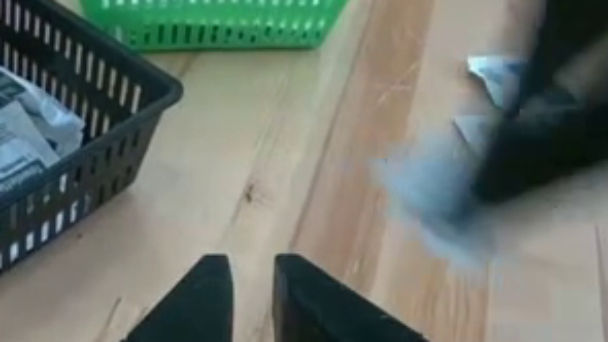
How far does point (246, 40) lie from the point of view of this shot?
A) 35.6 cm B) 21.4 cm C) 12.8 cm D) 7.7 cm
A) 35.6 cm

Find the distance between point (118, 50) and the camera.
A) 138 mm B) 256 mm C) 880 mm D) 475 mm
B) 256 mm

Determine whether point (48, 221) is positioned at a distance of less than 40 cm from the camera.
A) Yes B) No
A) Yes

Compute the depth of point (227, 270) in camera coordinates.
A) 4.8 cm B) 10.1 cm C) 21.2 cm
B) 10.1 cm

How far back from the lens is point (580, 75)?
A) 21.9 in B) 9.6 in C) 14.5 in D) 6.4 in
D) 6.4 in

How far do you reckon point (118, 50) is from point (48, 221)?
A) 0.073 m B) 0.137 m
A) 0.073 m

